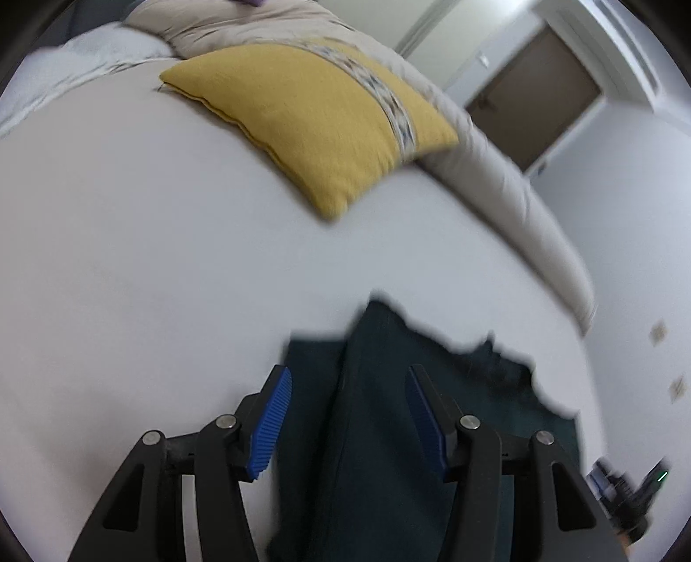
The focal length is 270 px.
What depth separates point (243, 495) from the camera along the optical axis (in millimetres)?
105

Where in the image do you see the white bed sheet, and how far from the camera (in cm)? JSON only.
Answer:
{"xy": [128, 259], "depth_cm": 14.6}

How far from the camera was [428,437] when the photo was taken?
0.074 meters

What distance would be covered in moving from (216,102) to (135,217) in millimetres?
230

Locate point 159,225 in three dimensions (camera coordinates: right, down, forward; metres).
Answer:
(-0.149, -0.047, 0.175)

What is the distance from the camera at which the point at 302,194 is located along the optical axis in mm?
288

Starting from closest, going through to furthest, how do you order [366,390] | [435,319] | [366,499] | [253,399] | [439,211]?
[253,399] < [366,499] < [366,390] < [435,319] < [439,211]

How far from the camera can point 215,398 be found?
0.435 feet

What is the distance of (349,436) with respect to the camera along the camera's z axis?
5.79 inches

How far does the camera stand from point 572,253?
1.872ft

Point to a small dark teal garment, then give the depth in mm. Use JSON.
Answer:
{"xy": [382, 417], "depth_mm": 167}

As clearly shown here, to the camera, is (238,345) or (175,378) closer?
(175,378)

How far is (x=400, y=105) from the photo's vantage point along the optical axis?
13.70 inches

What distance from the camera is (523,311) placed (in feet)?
1.427

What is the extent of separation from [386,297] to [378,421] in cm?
12.7

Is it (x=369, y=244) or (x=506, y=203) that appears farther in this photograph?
(x=506, y=203)

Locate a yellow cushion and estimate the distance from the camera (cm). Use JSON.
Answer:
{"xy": [321, 114], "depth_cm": 27.1}

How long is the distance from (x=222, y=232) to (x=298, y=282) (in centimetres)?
7.7

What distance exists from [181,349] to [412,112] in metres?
0.445

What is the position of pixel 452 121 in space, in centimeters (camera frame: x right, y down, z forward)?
(23.3, -35.3, 48.1)
